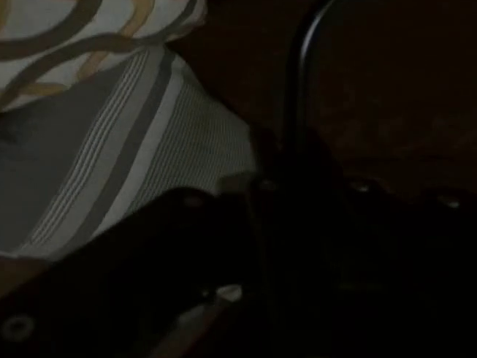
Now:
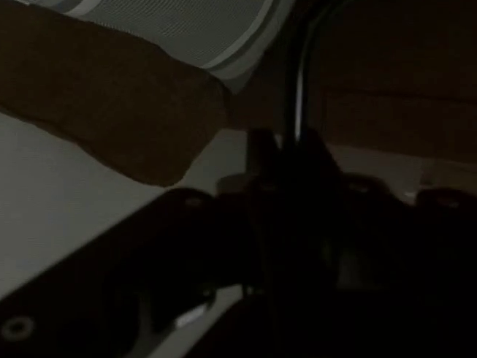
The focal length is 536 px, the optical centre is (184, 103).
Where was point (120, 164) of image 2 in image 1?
out of view
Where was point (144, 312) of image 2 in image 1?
on the gripper
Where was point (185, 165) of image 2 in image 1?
out of view
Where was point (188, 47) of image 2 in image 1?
hidden
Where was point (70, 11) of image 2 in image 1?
hidden
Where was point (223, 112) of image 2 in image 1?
hidden
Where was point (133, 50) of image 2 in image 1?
hidden
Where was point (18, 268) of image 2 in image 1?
out of view
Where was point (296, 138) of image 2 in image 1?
on the gripper
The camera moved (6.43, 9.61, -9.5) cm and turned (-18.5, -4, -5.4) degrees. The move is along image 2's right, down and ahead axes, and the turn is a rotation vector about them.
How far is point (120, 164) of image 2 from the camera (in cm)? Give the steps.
Same point in image 1: out of view, so can't triangulate
Depth by eye: about 117.3 cm
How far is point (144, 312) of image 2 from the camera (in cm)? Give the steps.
Same point in image 1: it moves with the camera, so can't triangulate
Depth by eye: about 10.5 cm
